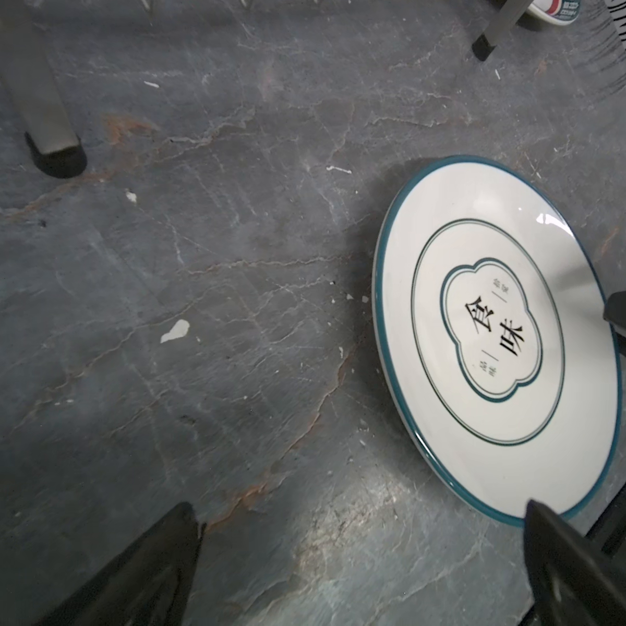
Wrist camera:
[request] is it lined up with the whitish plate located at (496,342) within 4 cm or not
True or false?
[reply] false
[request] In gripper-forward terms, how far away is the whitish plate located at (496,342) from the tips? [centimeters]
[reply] 12.5 cm
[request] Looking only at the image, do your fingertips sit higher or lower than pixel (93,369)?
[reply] lower
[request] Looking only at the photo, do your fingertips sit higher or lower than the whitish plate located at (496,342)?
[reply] lower
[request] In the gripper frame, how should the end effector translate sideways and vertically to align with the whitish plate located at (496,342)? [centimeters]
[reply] 8.5 cm right and 2.2 cm down
